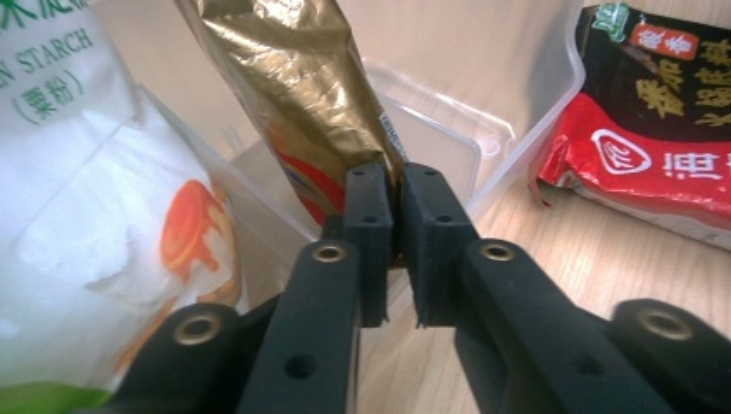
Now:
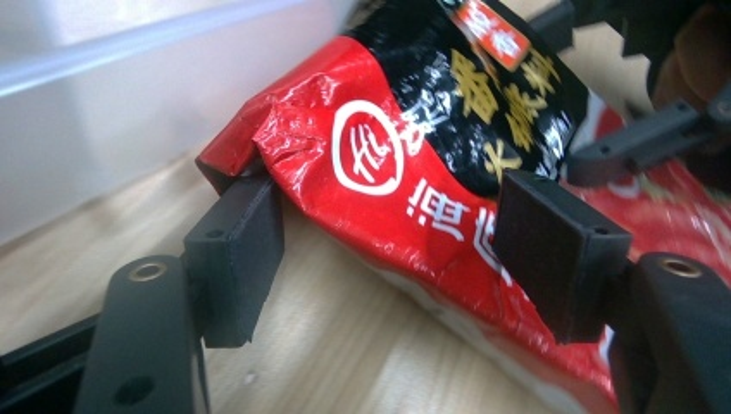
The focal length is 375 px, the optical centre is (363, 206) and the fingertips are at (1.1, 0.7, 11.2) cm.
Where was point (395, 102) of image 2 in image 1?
[617, 125]
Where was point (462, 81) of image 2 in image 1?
[650, 99]
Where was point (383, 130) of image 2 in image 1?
[618, 141]
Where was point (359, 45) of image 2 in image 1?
[586, 96]
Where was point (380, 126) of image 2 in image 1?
[615, 140]
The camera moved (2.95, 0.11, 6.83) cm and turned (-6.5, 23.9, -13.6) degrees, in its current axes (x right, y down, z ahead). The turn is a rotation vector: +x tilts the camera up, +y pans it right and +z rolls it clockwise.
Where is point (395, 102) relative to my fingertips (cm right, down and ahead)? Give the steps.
Match in image 1: (617, 125)
Lens distortion: too large to triangulate
Depth ≈ 10.1 cm
Right of the camera = (x - centre x) × depth / focal length = (395 - 363) × 10.1 / 375 = 0.9 cm
Down from the camera = (y - centre y) × depth / focal length = (102 - 206) × 10.1 / 375 = -2.8 cm
From the fingertips = (right, down, depth) - fingertips = (0.9, -2.8, 10.1) - (1.1, 0.7, 11.2) = (-0.2, -3.5, -1.1) cm
Would the fingertips close on that exact spot? no
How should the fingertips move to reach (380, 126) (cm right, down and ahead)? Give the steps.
Match in image 1: (615, 140)
Lens distortion: small
Without the rotation = (615, 140) rotated by (6.5, -23.9, 13.6) degrees = (444, 145)
Shift in x = 444 - 380 = 64 px
Pixels from centre = 444 - 363 = 81 px
Depth = (focal length × move right - pixels from centre × move ahead) / shift = (375 × 2.95 - 81 × 6.83) / 64 = (1106.25 - 553.23) / 64 = 553.02 / 64 = 8.6 cm
Right of the camera = (x - centre x) × depth / focal length = (380 - 363) × 8.6 / 375 = 0.4 cm
Down from the camera = (y - centre y) × depth / focal length = (126 - 206) × 8.6 / 375 = -1.8 cm
From the fingertips = (right, down, depth) - fingertips = (0.4, -1.8, 8.6) - (1.1, 0.7, 11.2) = (-0.7, -2.5, -2.6) cm
Would the fingertips close on that exact spot? no
